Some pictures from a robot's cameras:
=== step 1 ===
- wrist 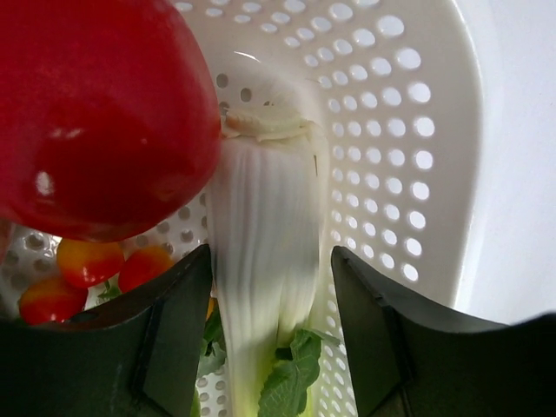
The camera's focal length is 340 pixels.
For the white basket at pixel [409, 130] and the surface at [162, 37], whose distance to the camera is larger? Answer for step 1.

white basket at pixel [409, 130]

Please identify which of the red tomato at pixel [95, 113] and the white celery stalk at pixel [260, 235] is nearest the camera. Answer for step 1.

red tomato

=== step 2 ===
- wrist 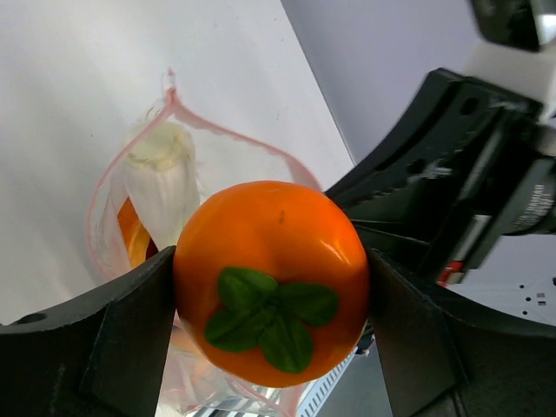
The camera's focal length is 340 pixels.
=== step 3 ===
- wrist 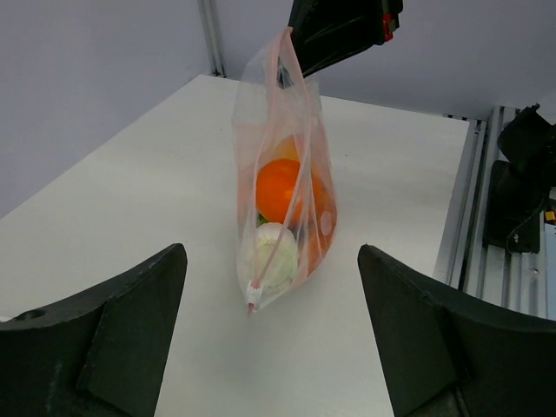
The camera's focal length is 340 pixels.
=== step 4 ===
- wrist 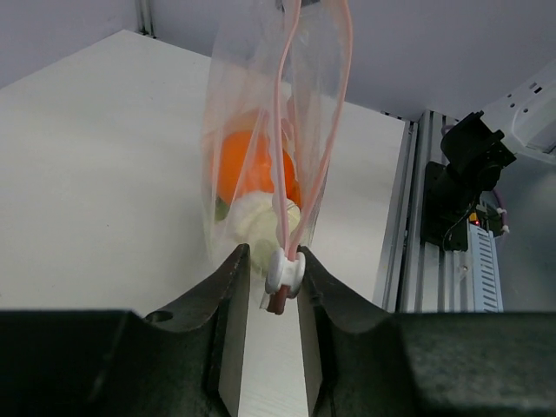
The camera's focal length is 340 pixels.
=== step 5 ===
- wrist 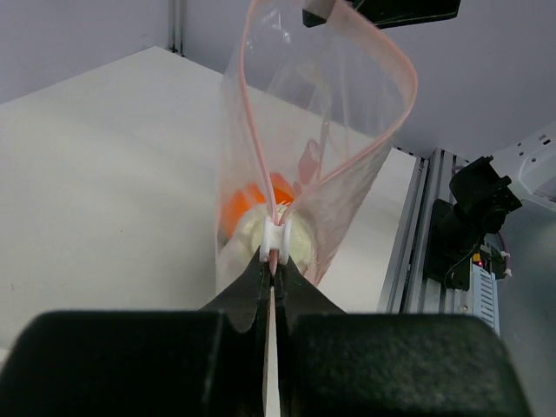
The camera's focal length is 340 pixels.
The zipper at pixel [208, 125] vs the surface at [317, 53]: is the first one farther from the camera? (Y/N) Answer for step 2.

N

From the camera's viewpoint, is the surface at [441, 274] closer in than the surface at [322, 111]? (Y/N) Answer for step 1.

Y

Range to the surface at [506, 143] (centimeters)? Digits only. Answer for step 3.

46.8

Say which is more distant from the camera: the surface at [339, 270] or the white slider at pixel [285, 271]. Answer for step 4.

surface at [339, 270]

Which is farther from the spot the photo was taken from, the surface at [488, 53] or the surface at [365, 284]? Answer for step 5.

surface at [488, 53]

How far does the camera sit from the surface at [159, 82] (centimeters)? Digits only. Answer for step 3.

83.5

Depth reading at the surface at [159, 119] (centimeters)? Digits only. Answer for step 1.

8.4

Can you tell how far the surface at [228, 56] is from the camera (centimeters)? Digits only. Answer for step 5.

88.4

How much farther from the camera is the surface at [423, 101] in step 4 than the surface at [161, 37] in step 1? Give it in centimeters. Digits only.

69.2

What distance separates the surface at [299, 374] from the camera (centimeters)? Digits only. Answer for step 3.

38.3

